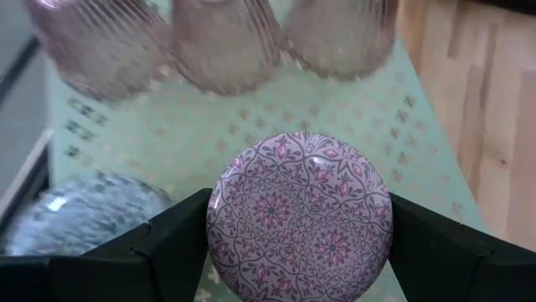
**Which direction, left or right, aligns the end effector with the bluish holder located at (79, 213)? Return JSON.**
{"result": "left"}

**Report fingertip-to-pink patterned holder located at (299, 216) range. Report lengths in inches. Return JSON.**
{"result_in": 1.0}

